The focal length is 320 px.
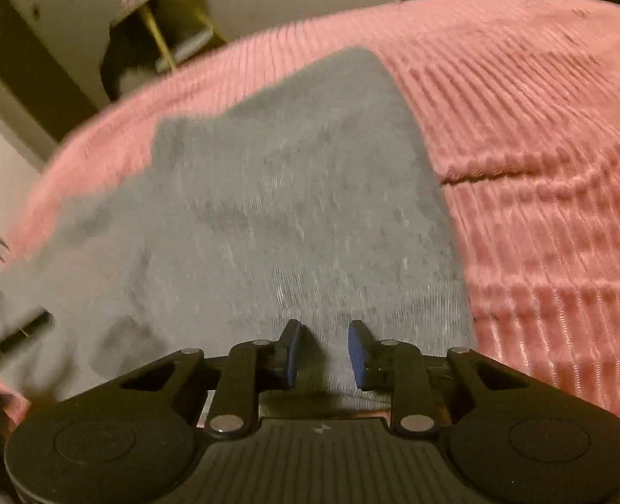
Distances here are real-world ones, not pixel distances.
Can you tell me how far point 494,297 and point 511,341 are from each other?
0.028 meters

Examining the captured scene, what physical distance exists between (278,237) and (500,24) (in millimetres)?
371

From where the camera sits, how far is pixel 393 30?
1.067ft

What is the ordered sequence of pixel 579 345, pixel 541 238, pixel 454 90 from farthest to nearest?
1. pixel 454 90
2. pixel 541 238
3. pixel 579 345

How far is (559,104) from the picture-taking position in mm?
192

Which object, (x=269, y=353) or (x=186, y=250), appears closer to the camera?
(x=269, y=353)

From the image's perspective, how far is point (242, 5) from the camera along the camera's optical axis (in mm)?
1451

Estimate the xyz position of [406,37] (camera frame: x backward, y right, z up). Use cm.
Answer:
(-30.5, 10.9, 24.8)

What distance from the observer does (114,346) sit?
0.179m

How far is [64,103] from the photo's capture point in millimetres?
1992

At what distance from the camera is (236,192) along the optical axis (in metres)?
0.204

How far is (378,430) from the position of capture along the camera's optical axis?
0.182 feet

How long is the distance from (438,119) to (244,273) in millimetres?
187

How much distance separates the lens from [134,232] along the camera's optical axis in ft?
0.754

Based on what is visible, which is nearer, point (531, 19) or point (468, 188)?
point (468, 188)

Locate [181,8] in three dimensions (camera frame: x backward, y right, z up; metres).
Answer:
(-1.404, -0.775, 1.432)

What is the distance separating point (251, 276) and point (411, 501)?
15.0 cm

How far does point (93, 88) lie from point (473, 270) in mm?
2963

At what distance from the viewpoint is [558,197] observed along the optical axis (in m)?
0.166

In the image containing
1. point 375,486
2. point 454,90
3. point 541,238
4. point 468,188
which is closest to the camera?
point 375,486

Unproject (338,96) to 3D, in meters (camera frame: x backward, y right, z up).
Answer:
(-0.214, 0.020, 0.112)

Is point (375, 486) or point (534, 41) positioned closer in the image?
point (375, 486)

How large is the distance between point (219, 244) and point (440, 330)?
5.33 inches
